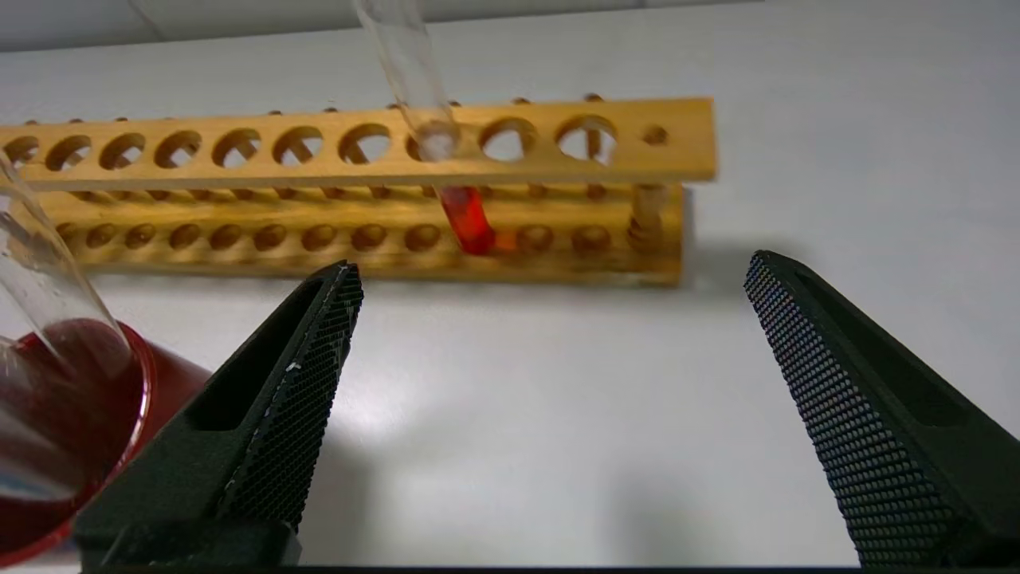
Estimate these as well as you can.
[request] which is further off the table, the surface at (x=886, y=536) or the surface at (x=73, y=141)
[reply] surface at (x=886, y=536)
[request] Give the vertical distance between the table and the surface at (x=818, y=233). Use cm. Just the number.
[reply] 0.0
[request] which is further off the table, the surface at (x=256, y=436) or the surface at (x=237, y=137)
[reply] surface at (x=256, y=436)
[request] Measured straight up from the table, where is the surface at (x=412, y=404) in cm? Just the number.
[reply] 0.0
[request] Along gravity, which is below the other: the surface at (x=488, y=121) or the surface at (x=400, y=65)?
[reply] surface at (x=488, y=121)
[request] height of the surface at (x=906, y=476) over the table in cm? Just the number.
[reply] 14.7
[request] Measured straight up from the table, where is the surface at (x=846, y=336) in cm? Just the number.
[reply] 13.7
